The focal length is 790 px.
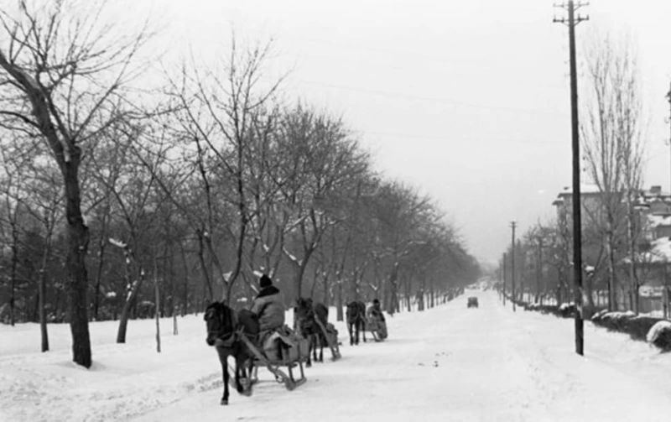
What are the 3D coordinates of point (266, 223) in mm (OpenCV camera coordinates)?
(-2937, 534, 33438)

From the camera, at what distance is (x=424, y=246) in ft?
253

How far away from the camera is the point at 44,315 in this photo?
29062 mm

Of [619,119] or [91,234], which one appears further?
[91,234]

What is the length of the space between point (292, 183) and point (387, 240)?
3188cm

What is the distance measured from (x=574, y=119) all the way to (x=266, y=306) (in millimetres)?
13433

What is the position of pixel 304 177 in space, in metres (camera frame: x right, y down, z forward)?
(-1.34, -1.43, 33.66)

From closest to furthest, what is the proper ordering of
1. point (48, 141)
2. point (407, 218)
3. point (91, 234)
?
point (48, 141) < point (91, 234) < point (407, 218)

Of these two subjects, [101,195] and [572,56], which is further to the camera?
[101,195]

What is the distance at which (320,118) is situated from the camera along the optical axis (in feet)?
116

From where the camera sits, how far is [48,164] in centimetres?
3147

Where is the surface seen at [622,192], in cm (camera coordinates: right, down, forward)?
(1470, -94, 4031)

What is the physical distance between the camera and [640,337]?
27.9m

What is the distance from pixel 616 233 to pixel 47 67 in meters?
34.3

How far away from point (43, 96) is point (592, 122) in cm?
3040

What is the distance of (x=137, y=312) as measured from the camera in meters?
73.2

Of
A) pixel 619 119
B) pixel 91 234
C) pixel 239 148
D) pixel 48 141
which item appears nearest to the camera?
pixel 48 141

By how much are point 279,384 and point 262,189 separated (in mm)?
15217

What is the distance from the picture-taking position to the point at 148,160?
3105 centimetres

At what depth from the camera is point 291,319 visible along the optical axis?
56.4 m

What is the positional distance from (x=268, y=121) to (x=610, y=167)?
20796mm

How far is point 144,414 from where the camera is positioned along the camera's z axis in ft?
42.7

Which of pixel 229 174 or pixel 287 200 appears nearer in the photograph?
pixel 229 174
